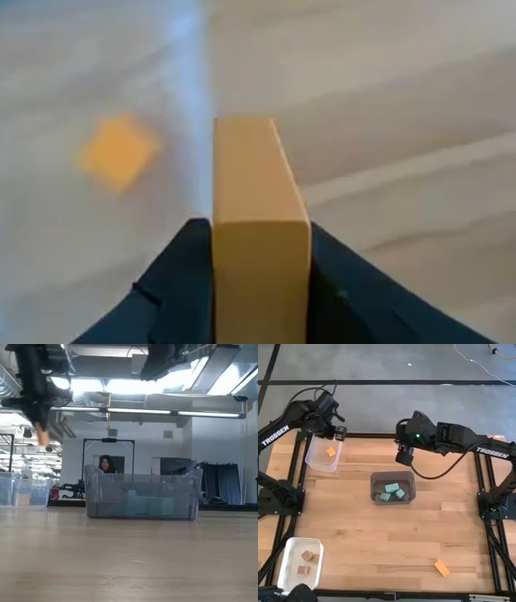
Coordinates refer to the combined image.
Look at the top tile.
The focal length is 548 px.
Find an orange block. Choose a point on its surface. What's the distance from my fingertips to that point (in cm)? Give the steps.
Where the fingertips would meet: pixel (254, 253), depth ≈ 11.0 cm
Orange block: pixel (260, 228), depth ≈ 8.5 cm
Forward = object depth - fingertip depth = 8.5 - 11.0 = -2.5 cm
Right of the fingertips ≈ -0.1 cm
Down from the fingertips ≈ -0.8 cm
Total distance = sqrt(forward^2 + right^2 + down^2) = sqrt((-2.5)^2 + (-0.1)^2 + (-0.8)^2) = 2.6 cm
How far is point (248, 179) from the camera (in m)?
0.102
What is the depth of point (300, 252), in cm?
8.5
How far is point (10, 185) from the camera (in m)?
0.310
